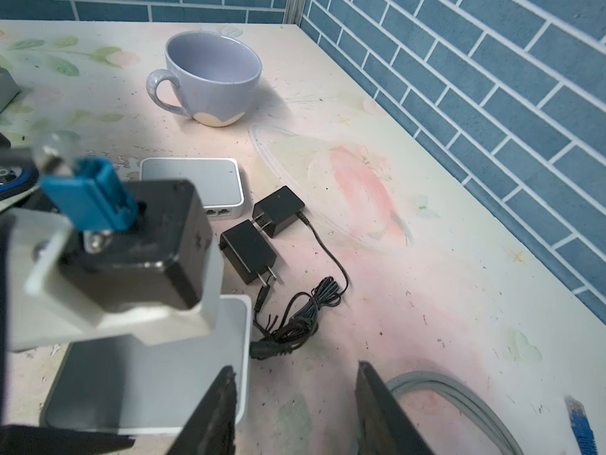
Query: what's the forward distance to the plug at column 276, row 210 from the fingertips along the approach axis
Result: 22.0cm
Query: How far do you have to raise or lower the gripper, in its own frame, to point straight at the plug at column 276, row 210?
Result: down: 4.6cm
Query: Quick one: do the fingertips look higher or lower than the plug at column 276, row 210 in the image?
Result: lower
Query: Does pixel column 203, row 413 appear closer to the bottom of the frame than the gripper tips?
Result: yes
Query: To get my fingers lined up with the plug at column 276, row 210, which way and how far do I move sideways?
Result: left: 1.5cm
